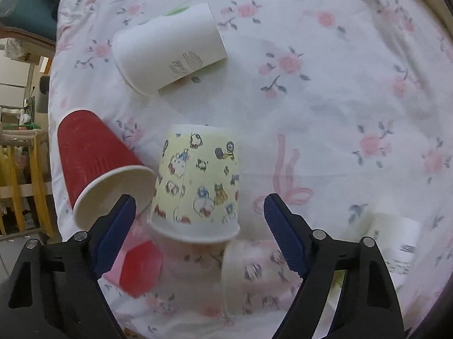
A grasp on the cartoon-print cup at pixel column 196, row 193 requires a jaw opening of about 5.4 centimetres.
